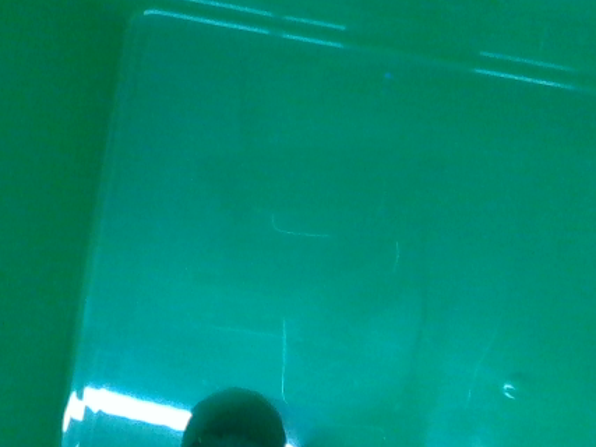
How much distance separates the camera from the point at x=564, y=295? 28 centimeters
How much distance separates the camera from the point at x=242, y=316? 28 centimeters
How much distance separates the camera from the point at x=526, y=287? 27 centimeters
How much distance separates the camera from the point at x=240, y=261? 28 centimeters
